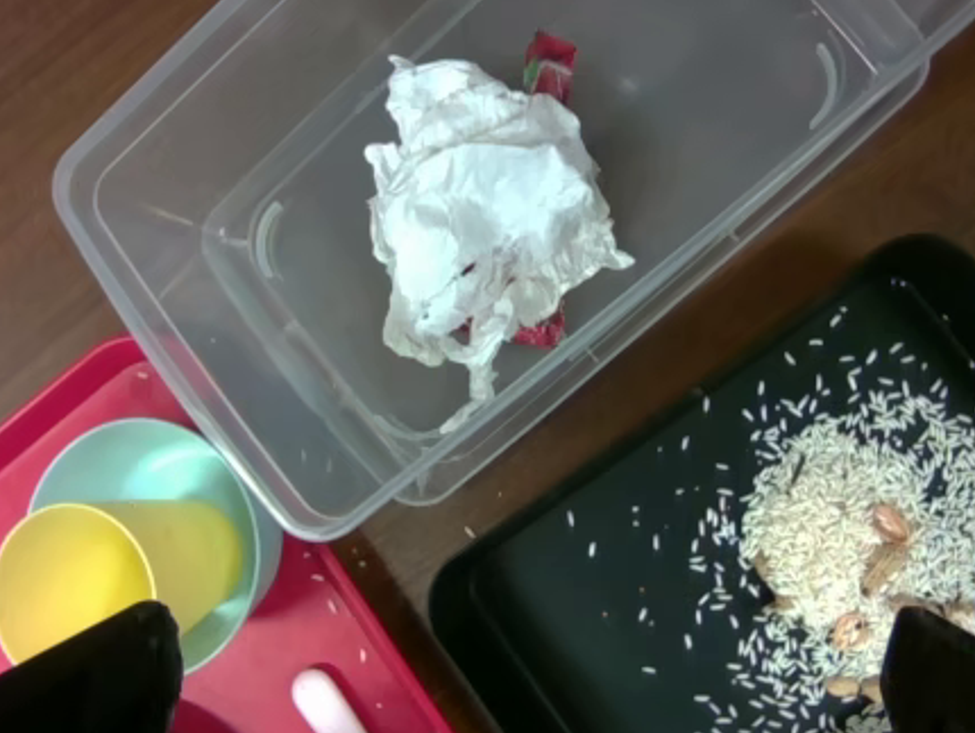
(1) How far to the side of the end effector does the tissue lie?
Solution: left 20 millimetres
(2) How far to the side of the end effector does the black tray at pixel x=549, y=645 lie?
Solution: right 8 millimetres
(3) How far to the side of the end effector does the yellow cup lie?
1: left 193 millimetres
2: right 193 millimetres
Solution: 1
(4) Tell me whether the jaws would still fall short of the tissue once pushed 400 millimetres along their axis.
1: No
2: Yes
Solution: 1
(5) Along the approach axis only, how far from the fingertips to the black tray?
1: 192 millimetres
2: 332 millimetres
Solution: 1
